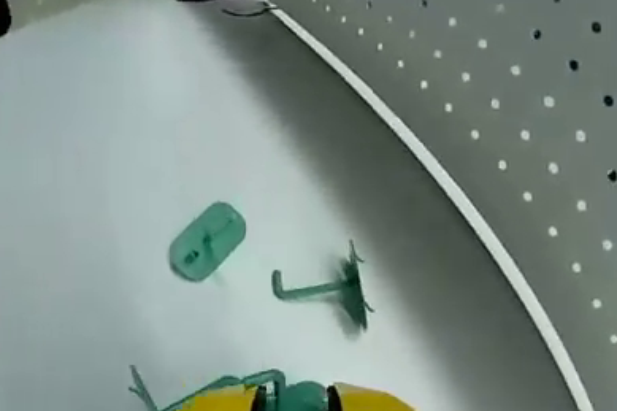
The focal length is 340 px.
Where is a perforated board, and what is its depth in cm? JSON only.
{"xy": [559, 75], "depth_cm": 11.5}
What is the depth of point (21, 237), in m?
0.15
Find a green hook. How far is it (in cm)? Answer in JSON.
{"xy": [327, 288], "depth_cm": 16.4}
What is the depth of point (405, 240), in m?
0.19
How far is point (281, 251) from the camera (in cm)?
17.6
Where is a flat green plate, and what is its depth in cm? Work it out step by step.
Location: (205, 240)
Endpoints: (176, 273), (238, 211)
Size in the image = √((238 − 176)² + (273 − 211)²) = 88 px
Actual size ≈ 4.6 cm
Distance from the camera = focal length × actual size ÷ size in the image = 340 × 4.6 ÷ 88 = 17.8 cm
